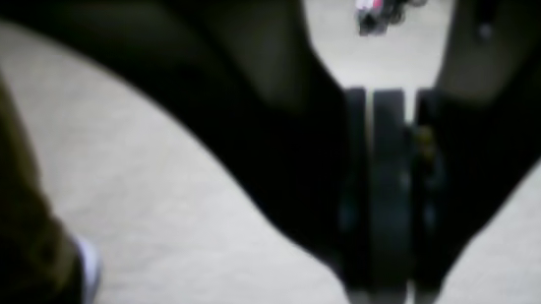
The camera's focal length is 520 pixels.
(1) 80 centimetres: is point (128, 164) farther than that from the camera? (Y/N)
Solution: Y
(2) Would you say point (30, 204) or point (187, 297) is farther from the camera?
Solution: point (187, 297)
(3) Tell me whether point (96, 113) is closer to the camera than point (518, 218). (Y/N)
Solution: N
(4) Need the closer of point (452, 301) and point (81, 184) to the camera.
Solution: point (452, 301)
